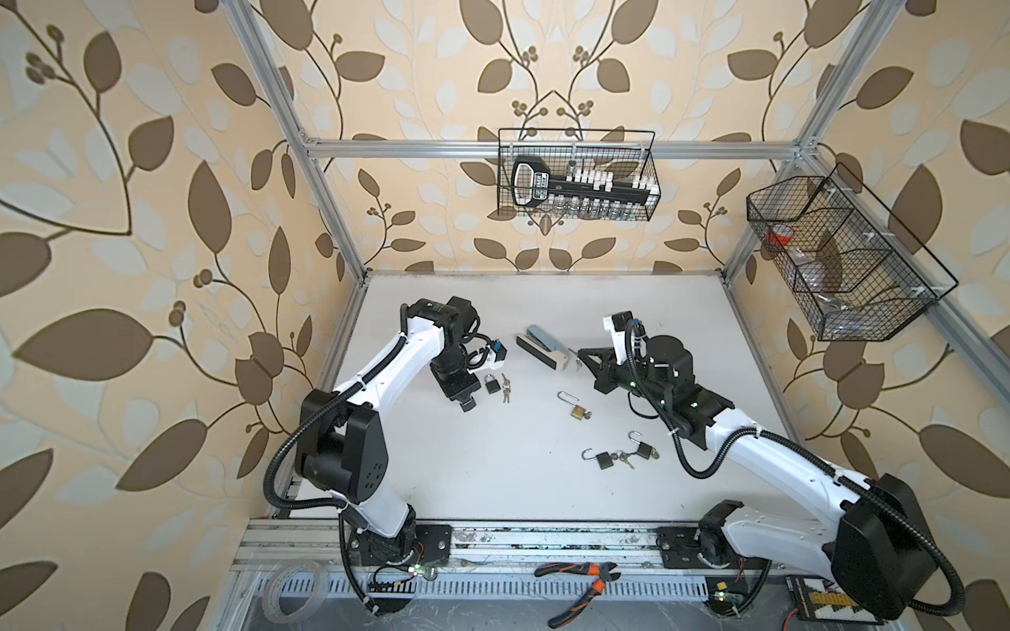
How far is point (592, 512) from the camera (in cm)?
79.9
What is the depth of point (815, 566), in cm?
49.4
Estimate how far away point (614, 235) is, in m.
1.164
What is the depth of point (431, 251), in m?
1.201
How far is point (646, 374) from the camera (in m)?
0.643
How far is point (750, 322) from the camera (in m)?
1.169
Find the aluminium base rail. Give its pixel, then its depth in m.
(485, 561), 0.738 m
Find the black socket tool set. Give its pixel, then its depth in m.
(569, 190), 0.840 m
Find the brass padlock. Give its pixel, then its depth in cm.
(578, 413), 92.8 cm
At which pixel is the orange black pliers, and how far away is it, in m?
(604, 572), 0.716 m
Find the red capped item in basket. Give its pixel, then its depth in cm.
(781, 234), 89.1 cm
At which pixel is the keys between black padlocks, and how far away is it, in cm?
(622, 455), 86.6 cm
